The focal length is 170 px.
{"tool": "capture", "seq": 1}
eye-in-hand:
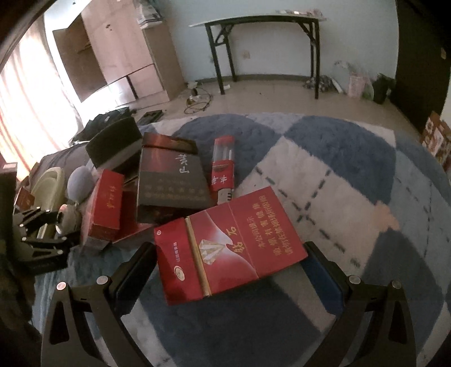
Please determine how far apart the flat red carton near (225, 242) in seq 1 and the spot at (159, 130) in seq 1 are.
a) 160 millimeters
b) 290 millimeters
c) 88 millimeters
b) 290 millimeters
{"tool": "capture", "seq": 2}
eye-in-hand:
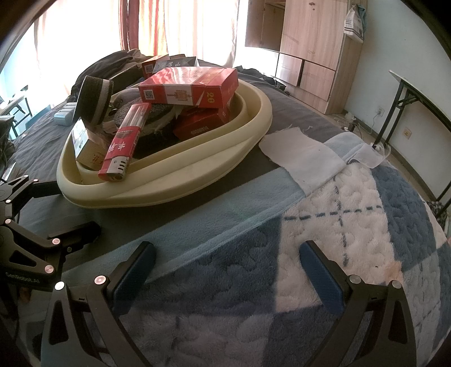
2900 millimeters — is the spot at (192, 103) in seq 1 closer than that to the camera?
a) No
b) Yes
b) Yes
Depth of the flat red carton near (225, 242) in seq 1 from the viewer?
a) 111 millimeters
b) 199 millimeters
a) 111 millimeters
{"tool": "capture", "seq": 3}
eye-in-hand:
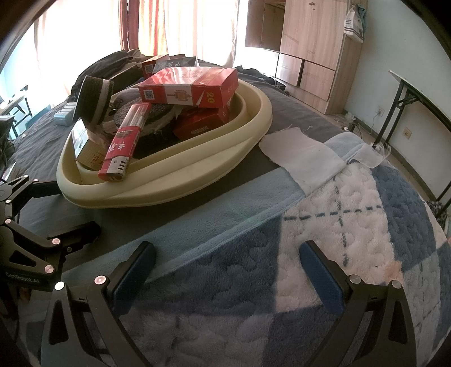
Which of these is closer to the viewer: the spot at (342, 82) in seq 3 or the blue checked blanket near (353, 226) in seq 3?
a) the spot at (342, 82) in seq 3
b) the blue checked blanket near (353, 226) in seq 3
b) the blue checked blanket near (353, 226) in seq 3
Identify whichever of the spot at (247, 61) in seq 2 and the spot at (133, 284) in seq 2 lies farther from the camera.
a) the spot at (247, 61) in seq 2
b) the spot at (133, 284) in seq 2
a) the spot at (247, 61) in seq 2
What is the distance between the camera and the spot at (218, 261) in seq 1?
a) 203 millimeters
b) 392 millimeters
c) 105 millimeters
c) 105 millimeters
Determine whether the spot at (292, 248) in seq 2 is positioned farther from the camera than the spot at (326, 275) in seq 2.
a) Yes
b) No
a) Yes
